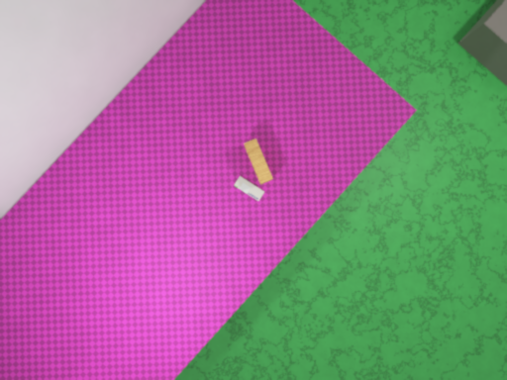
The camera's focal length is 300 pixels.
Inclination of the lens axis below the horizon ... 88 deg
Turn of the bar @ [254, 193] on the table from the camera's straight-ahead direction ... 56 deg
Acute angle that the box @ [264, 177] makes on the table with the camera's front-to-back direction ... 21 deg
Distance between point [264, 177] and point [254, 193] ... 7.7cm
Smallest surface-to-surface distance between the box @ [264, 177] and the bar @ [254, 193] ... 1.2cm
